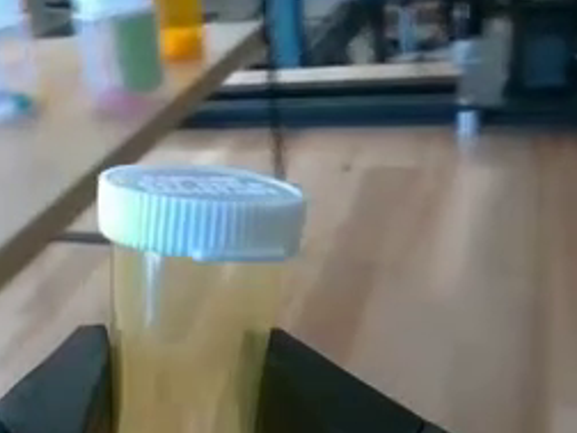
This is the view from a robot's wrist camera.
**Question:** how far away is point (234, 101) from the camera in this shot
Reply in plain English.
**Answer:** The camera is 73.1 cm from point (234, 101).

**Question:** Quick one: point (3, 340) nearer the lens than point (285, 46)? Return a boolean.
**Answer:** True

**Question:** Compare point (211, 234) with point (14, 113): which one is closer to the camera? Reply in plain English.
**Answer:** point (211, 234)

